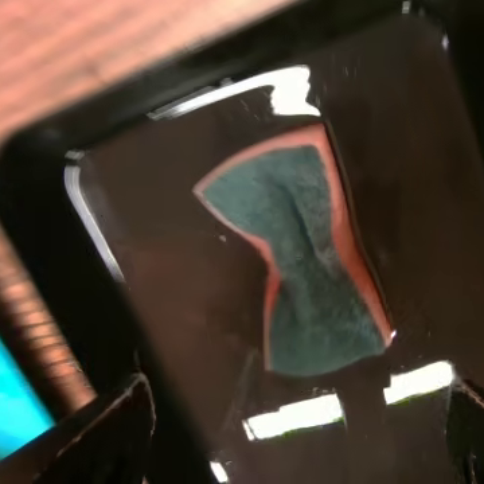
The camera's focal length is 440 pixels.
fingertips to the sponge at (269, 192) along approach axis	10 cm
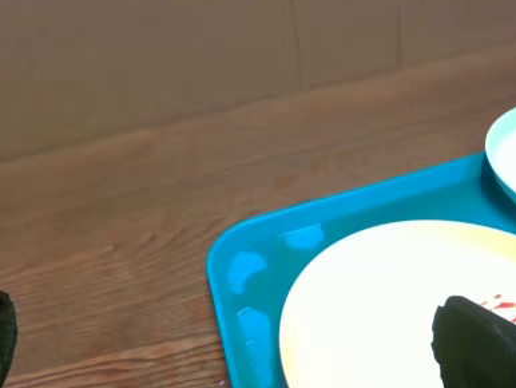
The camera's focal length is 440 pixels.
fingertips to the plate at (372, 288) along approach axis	15 cm
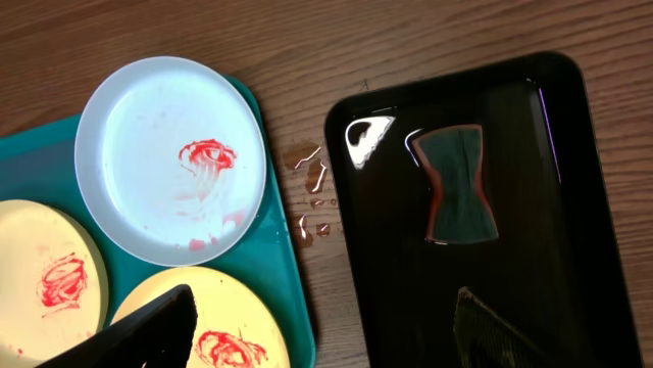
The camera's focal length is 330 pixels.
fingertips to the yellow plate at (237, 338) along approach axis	14 cm
